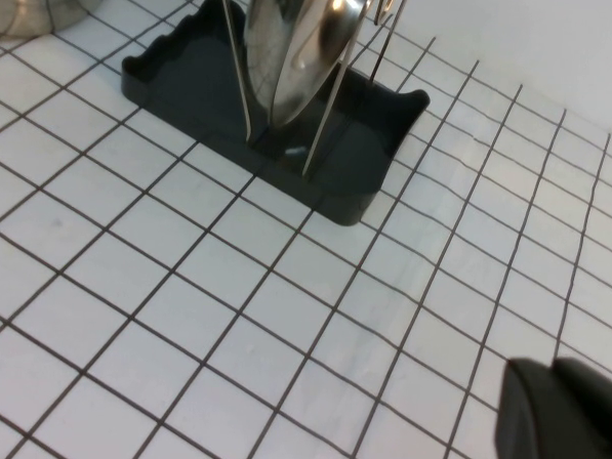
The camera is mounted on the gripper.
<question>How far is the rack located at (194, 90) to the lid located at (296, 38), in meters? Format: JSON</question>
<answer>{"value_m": 0.165}</answer>
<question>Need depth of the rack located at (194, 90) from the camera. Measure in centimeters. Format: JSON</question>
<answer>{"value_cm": 48.4}</answer>
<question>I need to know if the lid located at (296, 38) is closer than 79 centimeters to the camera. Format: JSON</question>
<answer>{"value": true}</answer>
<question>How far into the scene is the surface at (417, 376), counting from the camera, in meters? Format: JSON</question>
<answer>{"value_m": 0.388}</answer>
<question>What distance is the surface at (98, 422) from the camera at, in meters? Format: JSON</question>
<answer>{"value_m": 0.317}</answer>
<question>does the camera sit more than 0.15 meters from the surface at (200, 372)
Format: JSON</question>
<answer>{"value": true}</answer>
